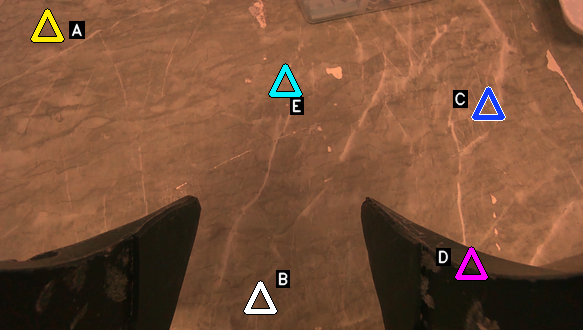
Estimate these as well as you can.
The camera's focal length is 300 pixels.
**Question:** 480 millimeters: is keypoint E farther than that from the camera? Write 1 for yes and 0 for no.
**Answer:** 0

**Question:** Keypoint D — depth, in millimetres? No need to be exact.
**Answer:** 70

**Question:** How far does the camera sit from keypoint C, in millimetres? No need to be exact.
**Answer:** 216

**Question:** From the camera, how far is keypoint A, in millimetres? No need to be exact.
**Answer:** 212

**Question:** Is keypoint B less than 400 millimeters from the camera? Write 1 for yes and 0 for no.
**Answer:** 1

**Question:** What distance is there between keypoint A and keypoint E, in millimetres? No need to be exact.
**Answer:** 177

